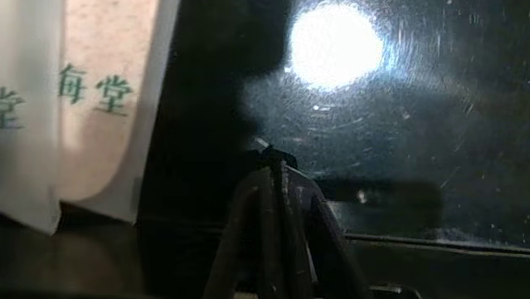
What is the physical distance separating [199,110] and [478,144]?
8.7 cm

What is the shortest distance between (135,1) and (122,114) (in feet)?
0.110

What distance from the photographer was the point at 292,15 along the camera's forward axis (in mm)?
161

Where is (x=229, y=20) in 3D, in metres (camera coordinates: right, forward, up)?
(-0.011, 0.161, 0.037)

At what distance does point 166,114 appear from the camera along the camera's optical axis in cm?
16.7

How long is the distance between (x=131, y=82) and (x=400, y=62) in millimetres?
80

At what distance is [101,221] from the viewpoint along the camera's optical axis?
0.175 meters

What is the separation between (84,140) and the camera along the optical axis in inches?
6.64

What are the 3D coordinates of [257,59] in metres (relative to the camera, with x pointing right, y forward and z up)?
(-0.002, 0.164, 0.026)

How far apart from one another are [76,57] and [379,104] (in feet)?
0.301

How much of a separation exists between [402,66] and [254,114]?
0.149 ft

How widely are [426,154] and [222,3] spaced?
0.077 metres

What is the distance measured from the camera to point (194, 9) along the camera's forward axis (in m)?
0.160

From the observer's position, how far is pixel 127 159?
0.171 meters

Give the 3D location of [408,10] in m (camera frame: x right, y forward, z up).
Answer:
(0.040, 0.161, 0.039)

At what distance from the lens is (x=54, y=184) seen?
6.70 inches

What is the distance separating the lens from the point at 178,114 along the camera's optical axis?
0.167 metres

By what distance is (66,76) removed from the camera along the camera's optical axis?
0.534 ft
